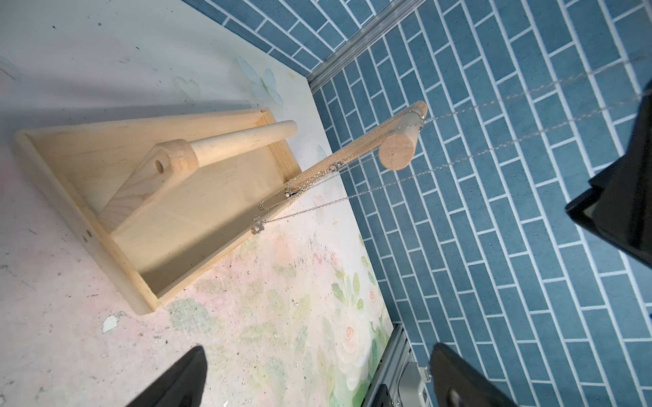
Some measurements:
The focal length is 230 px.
Q1. Which sits in front relative to the camera, pixel 569,156 or pixel 54,270?
A1. Pixel 54,270.

Q2. What's the distance between pixel 132,177 and the stand @ 81,225, in cm?
A2. 8.8 cm.

Q3. Order the stand @ 81,225 and pixel 126,35 by distance to the camera: which is closest?
A3. The stand @ 81,225.

Q4. Out of pixel 407,99 and pixel 114,226, which is closer in?
A4. Pixel 114,226.

Q5. At what distance from the camera does pixel 114,102 appear, in cm?
A5. 24.0 cm.

Q6. At what distance from the camera does pixel 132,177 appear, in cm?
A6. 13.5 cm.

Q7. If you measured straight from pixel 407,99 to pixel 569,156 with a ruler, what would you get, in cm?
A7. 33.8 cm.

